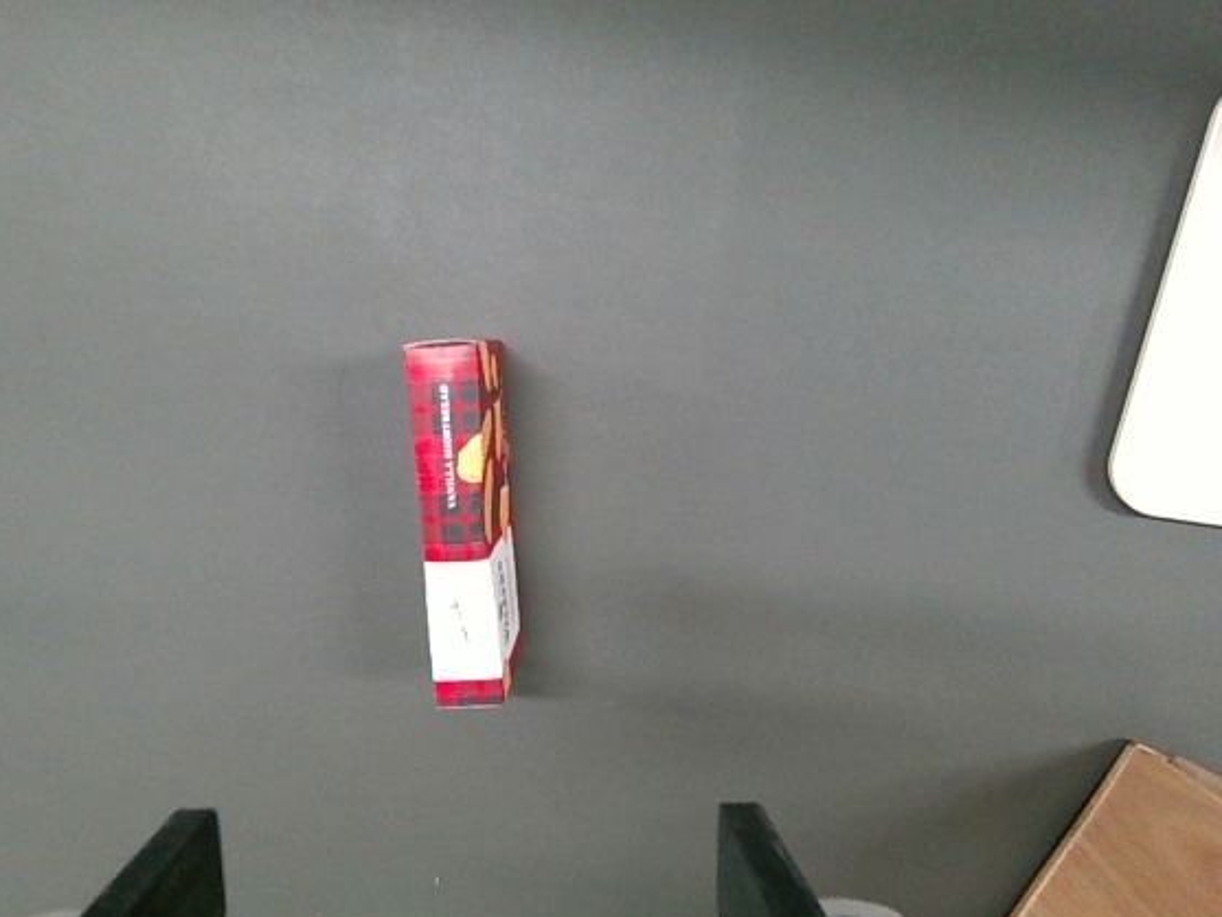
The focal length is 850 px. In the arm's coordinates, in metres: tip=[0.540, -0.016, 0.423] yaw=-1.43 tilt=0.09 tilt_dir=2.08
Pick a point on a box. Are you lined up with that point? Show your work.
Box: pixel (455, 374)
Going straight down, the gripper lands at: (558, 491)
Error right in the image ≈ -0.050 m
Error up in the image ≈ 0.080 m
Image right, in the arm's axes = (cos(yaw), sin(yaw)) = (cos(-1.43), sin(-1.43)) = (0.140, -0.990)
Image up, in the arm's axes = (-sin(yaw), cos(yaw)) = (0.990, 0.140)
Move = error right × image right + error up × image up = -0.050 × (0.140, -0.990) + 0.080 × (0.990, 0.140) = (0.072, 0.061) m
New position = tip + move = (0.540, -0.016) + (0.072, 0.061) = (0.612, 0.045) m
Length of the move = √(0.072² + 0.061²) = 0.094 m
Lined up (within 0.02 m)? 0.094 ≥ 0.02, so no
